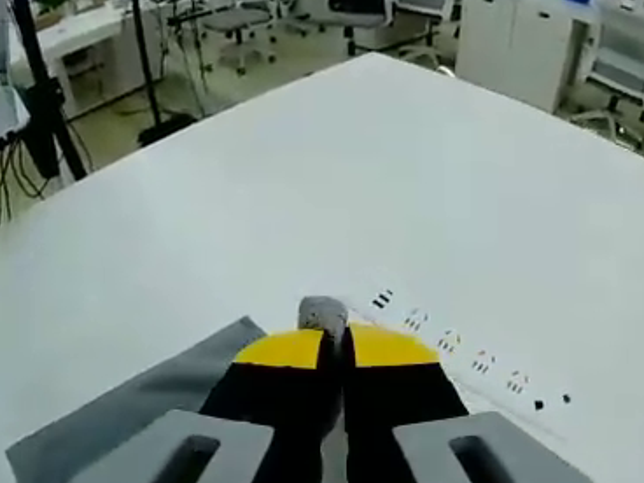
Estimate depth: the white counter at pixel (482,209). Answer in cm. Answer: 48.3
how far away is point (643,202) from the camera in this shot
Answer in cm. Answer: 46.5
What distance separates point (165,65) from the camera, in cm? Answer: 288.2
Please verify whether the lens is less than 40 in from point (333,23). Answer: nope
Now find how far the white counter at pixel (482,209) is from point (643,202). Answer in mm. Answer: 334
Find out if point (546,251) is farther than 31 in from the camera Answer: nope
